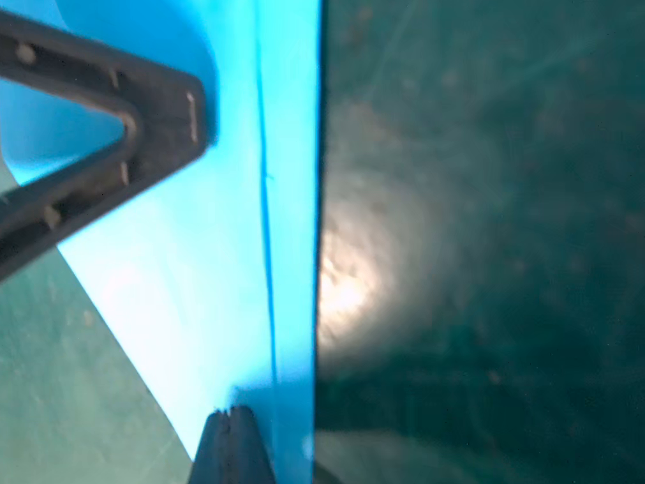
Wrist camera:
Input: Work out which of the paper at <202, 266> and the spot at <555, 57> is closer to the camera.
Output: spot at <555, 57>
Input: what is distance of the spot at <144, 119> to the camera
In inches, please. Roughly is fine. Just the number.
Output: 3
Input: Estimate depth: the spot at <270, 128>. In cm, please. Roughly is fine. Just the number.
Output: 8
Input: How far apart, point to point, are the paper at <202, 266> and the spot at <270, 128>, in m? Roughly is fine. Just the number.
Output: 0.03
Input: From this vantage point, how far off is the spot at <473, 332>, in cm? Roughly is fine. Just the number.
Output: 8
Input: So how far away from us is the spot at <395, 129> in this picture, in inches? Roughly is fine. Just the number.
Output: 3
